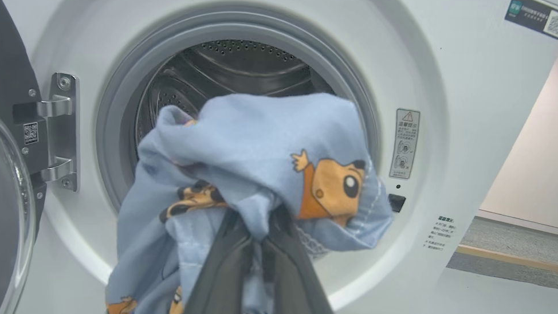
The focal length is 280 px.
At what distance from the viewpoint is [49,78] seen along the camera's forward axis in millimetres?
282

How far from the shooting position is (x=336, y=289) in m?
0.40

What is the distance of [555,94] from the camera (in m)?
1.30

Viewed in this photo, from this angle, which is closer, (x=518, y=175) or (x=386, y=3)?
(x=386, y=3)

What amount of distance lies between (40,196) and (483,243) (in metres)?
1.51

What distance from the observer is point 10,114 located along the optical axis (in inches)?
9.03

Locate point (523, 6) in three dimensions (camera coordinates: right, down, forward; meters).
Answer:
(0.244, -0.151, 0.284)

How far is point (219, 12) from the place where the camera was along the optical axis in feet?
0.90

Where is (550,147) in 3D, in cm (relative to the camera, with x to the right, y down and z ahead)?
(131.0, -4.6, 137.3)

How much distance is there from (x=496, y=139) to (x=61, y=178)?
1.661ft

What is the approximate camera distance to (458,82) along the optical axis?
30.2cm

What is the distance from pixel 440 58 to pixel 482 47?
4.5 cm

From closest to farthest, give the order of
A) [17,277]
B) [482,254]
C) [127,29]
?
1. [17,277]
2. [127,29]
3. [482,254]

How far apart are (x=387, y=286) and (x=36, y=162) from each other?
1.457 ft

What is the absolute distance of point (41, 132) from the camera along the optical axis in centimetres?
26.7

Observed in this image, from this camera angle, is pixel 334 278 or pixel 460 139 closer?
pixel 460 139

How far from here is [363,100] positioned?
0.31 metres
